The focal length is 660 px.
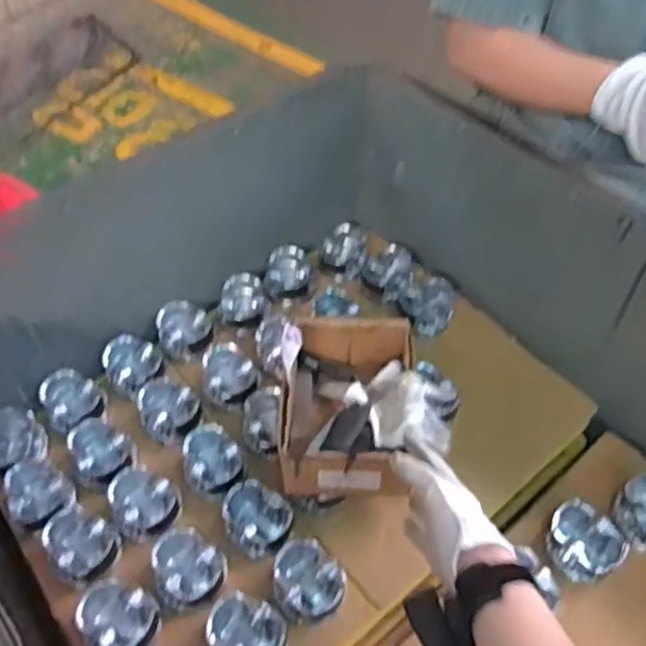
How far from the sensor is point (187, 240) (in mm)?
901

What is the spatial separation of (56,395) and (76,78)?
140.3 cm

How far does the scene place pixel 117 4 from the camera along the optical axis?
2198 mm

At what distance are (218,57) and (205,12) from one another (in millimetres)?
214

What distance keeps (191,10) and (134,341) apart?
5.288 ft

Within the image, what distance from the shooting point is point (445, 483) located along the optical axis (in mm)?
573

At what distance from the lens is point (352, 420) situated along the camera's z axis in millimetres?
754

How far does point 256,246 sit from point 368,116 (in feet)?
0.83

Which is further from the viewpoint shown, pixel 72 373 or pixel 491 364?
pixel 491 364

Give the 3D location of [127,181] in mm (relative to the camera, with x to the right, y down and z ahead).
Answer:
(-231, -168, 780)

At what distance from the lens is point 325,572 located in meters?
0.72

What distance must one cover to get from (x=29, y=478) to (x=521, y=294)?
706 mm

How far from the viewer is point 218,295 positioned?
3.295ft

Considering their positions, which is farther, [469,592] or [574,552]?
[574,552]

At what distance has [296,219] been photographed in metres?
1.05

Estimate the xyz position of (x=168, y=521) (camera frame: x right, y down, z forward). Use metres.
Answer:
(-0.181, 0.233, 0.774)

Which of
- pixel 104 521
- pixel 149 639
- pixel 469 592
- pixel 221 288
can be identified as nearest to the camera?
pixel 469 592

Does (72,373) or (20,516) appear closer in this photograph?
(20,516)

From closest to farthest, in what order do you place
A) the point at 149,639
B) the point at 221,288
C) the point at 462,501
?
the point at 462,501 < the point at 149,639 < the point at 221,288

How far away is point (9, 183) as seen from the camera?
4.763 feet

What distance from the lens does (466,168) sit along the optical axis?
895 millimetres

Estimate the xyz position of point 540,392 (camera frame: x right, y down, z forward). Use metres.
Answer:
(0.327, 0.104, 0.992)

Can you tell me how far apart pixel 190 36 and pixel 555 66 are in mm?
1729
